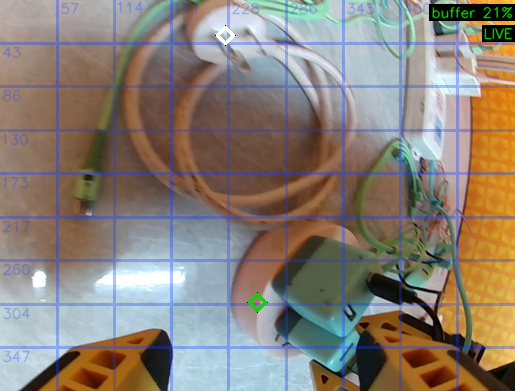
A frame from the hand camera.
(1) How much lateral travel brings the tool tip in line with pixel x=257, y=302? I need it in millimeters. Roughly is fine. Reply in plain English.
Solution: To be in line with pixel x=257, y=302, the fingertips should slide 3 millimeters to the left.
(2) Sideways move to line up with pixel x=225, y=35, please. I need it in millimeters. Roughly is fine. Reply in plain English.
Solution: Measured sideways from the fingers, the position of pixel x=225, y=35 is 18 millimeters to the left.
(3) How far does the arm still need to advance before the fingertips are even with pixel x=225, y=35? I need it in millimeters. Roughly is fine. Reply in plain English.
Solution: The forward offset of pixel x=225, y=35 from the gripper's fingertips along the tool axis is 69 millimeters.
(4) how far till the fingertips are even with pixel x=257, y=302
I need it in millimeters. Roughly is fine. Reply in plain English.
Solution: Projected onto the approach axis, the distance from the fingertips to pixel x=257, y=302 comes to 46 millimeters.
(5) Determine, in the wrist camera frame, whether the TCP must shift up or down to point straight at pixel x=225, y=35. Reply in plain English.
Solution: In my own camera frame, to point at pixel x=225, y=35 I have to go up.
